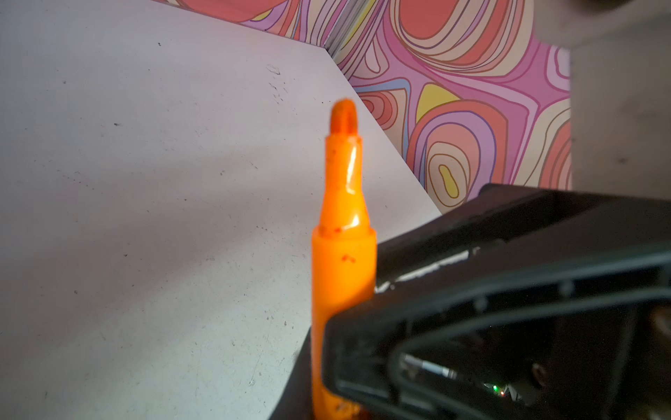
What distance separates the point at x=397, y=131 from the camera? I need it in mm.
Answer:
701 mm.
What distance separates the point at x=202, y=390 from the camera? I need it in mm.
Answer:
190 mm.
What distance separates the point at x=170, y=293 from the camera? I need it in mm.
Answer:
207 mm.
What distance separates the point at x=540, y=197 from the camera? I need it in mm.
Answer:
74 mm.
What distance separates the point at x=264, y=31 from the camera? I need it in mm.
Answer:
567 mm.
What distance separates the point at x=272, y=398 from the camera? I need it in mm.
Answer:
215 mm.
